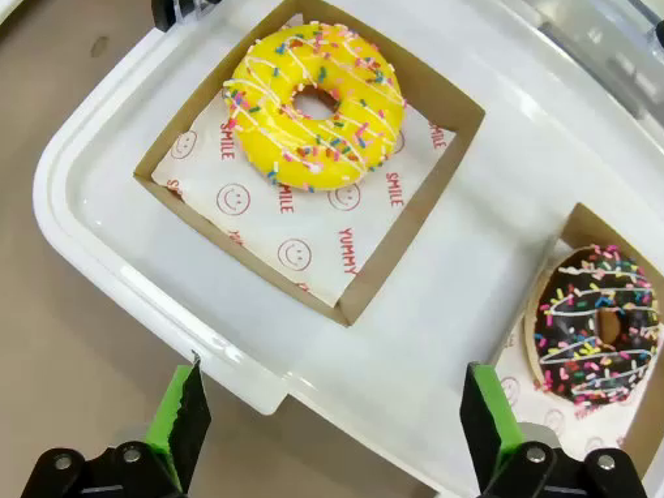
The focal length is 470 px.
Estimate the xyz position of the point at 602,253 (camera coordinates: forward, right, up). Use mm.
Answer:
(240, 155, -3)

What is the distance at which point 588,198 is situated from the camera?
284 mm

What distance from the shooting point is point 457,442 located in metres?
0.245

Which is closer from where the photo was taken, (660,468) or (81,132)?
(81,132)

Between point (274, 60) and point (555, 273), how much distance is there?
0.188 meters

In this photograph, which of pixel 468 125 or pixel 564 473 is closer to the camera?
pixel 564 473

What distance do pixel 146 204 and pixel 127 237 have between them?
0.021 metres

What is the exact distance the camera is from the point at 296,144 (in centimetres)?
22.3

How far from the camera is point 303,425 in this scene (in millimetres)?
241

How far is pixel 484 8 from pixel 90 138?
26.8 centimetres

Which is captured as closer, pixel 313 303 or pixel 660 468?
pixel 313 303

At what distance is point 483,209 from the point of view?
27.1cm

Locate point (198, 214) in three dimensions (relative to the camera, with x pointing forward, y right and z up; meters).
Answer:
(0.239, -0.069, 0.018)

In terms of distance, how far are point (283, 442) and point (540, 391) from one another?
15.3cm

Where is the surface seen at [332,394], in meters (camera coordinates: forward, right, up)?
(0.236, 0.000, -0.075)

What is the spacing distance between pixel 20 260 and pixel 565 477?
27.5cm

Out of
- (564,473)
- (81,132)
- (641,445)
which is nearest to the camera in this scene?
(564,473)

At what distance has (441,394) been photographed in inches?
9.78

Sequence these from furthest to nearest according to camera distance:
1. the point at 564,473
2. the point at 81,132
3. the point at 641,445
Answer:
the point at 641,445
the point at 81,132
the point at 564,473

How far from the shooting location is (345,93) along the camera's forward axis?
0.236 metres

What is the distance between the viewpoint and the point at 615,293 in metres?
0.232

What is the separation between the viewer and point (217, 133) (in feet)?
0.795

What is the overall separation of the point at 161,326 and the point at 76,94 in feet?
0.509
